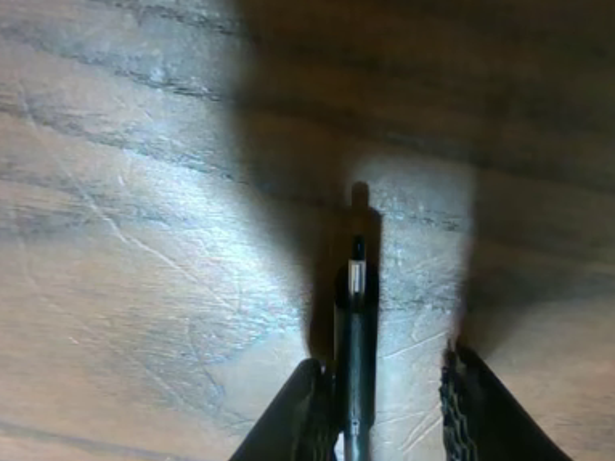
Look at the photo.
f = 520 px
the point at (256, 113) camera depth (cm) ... 7
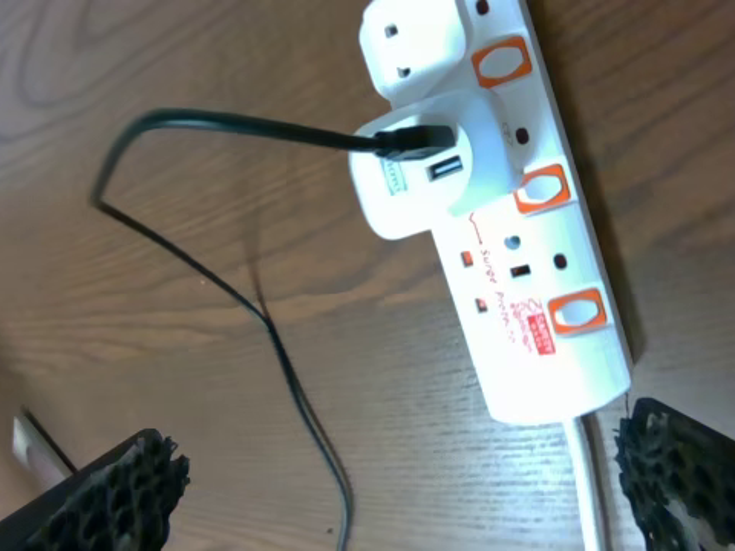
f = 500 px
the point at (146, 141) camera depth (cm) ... 36
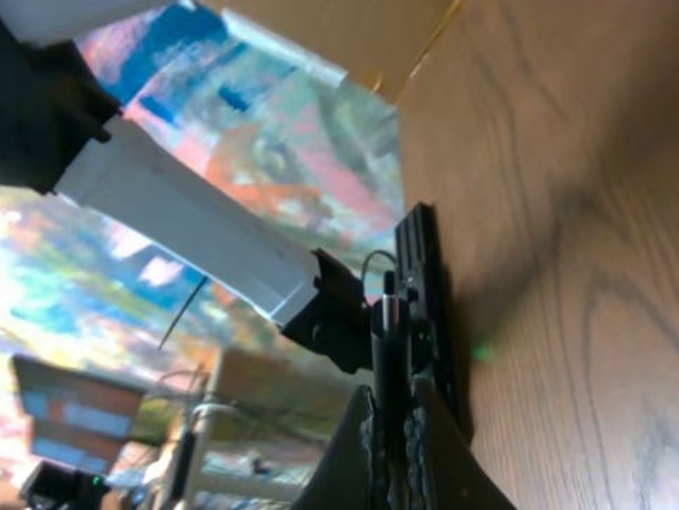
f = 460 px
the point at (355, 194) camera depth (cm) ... 107
